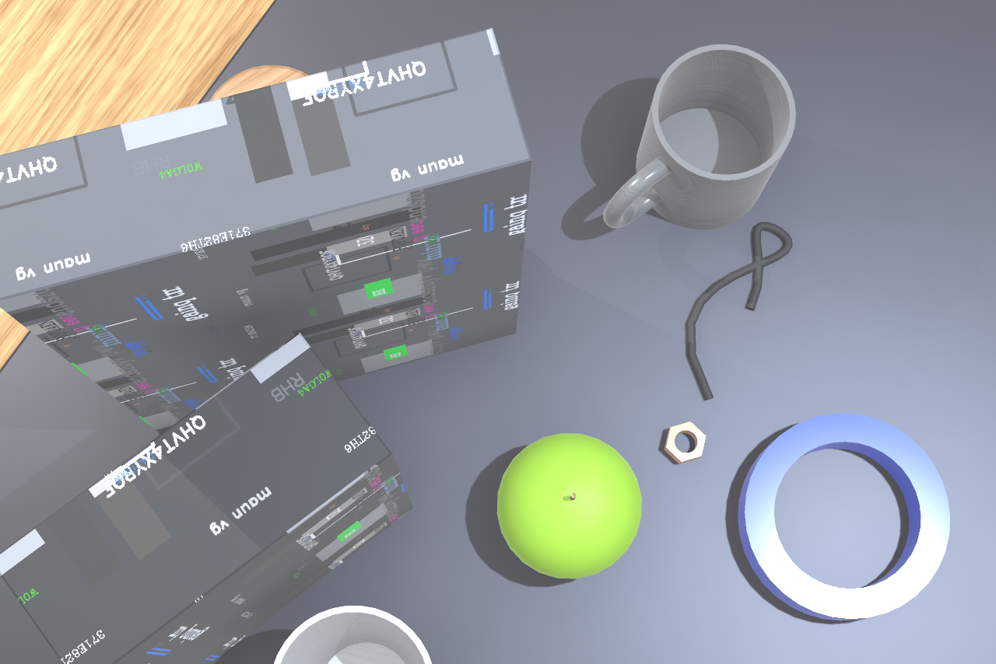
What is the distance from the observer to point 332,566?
84.7 cm

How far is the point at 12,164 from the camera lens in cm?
59.5

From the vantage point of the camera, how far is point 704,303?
0.89m

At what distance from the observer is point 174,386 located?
2.584ft

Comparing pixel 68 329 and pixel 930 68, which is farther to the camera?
pixel 930 68

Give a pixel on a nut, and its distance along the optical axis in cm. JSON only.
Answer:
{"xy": [691, 431], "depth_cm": 86.8}

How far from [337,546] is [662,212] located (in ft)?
0.85

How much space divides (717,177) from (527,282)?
13.2 cm

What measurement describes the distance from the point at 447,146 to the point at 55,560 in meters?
0.23

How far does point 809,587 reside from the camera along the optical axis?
83.6cm

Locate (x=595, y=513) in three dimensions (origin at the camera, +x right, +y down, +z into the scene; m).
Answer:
(0.048, 0.089, 0.801)

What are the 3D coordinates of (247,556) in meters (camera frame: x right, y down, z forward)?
(-0.101, 0.090, 0.657)

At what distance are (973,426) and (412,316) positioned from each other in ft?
1.04

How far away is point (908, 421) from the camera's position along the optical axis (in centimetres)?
88.0

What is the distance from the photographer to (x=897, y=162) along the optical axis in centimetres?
91.1

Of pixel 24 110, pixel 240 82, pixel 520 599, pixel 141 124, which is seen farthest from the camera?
pixel 24 110

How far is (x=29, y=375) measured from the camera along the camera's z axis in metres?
0.88
